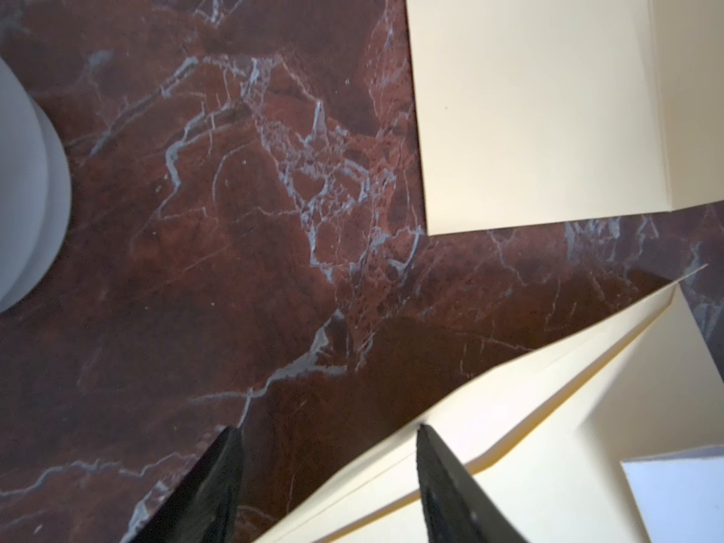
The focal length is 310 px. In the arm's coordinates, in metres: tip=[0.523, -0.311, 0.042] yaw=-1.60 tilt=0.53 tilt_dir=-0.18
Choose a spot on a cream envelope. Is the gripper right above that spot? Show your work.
Cream envelope: at (593, 108)
Where the gripper would land: (326, 410)
Offset right in the image ≈ 0.113 m
Offset up in the image ≈ 0.115 m
Image right, in the arm's axes = (cos(yaw), sin(yaw)) = (cos(-1.60), sin(-1.60)) = (-0.029, -1.000)
Image up, in the arm's axes = (-sin(yaw), cos(yaw)) = (1.000, -0.029)
Move = offset right × image right + offset up × image up = 0.113 × (-0.029, -1.000) + 0.115 × (1.000, -0.029) = (0.112, -0.116) m
New position = tip + move = (0.523, -0.311) + (0.112, -0.116) = (0.635, -0.427) m
Distance to move = √(0.112² + (-0.116)²) = 0.161 m
Lined up (within 0.02 m)? 0.161 ≥ 0.02, so no
